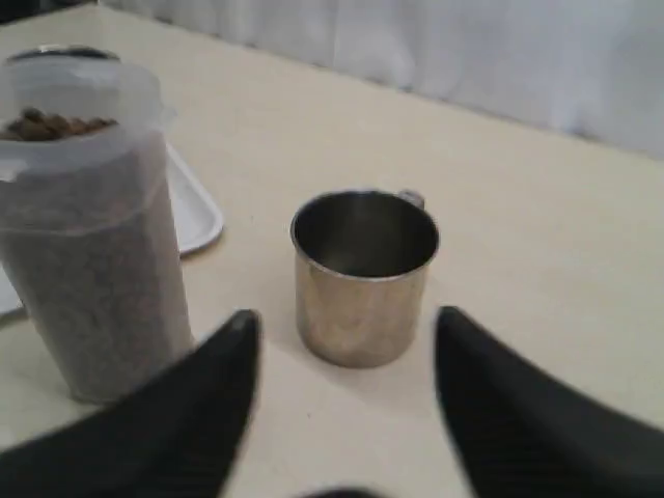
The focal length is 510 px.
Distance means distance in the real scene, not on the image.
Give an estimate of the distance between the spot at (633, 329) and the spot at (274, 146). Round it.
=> 13 inches.
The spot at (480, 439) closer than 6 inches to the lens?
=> Yes.
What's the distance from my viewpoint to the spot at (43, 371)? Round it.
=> 11 inches.
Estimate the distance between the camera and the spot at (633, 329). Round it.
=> 13 inches.
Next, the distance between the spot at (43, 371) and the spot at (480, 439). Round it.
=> 11 inches.
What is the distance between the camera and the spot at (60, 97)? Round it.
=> 9 inches.
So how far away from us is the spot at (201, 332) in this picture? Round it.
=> 12 inches.
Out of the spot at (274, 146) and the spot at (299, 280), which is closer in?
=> The spot at (299, 280).
